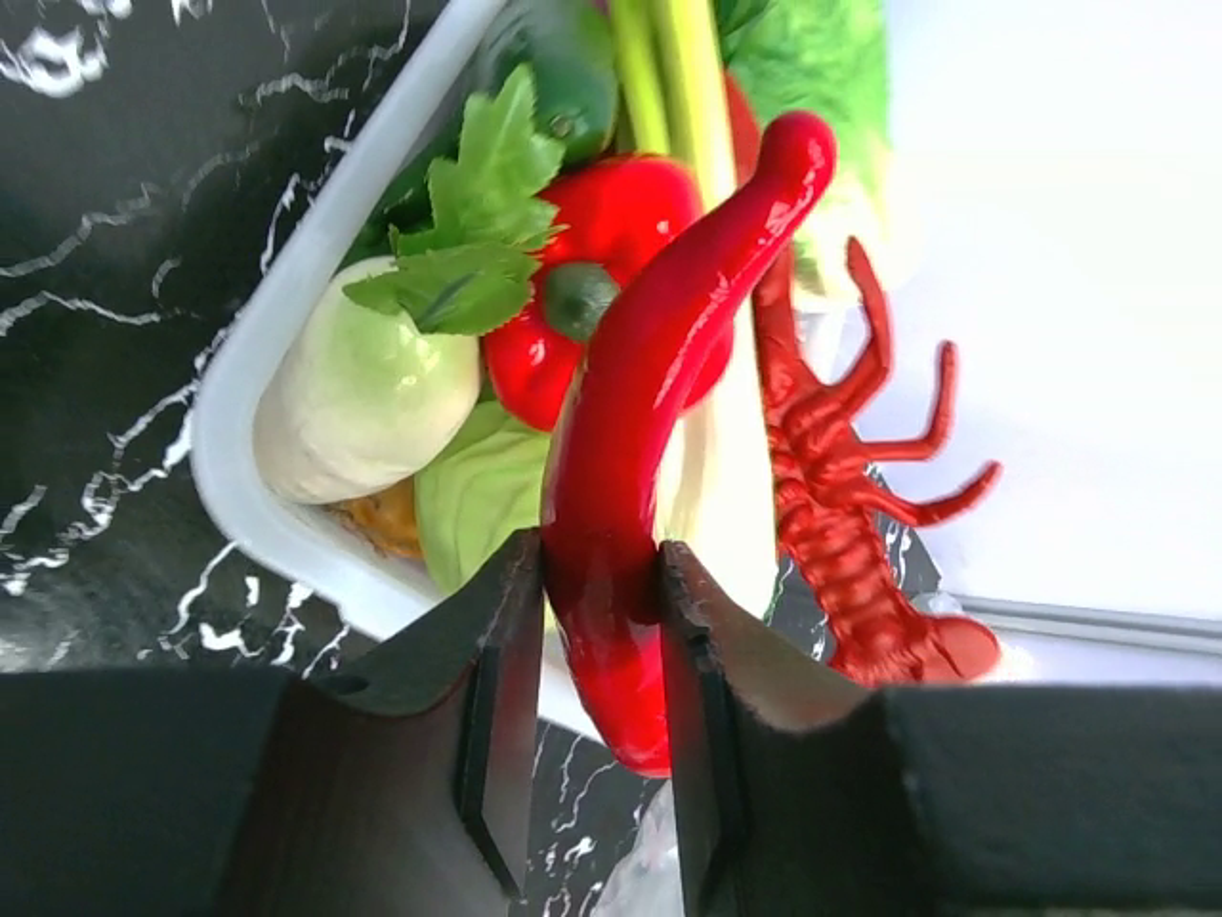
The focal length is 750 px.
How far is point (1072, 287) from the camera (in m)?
0.471
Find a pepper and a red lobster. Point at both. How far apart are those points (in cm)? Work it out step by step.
Pepper: pixel (625, 205), depth ≈ 18.2 cm
Red lobster: pixel (888, 640), depth ≈ 31.7 cm
Offset in the image plane ≈ 18.0 cm
Depth offset = 31.7 - 18.2 = 13.5 cm
Total distance = sqrt(offset in the image plane^2 + depth offset^2) = sqrt(18.0^2 + 13.5^2) = 22.5 cm
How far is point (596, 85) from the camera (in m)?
0.198
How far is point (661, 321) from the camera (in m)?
0.110
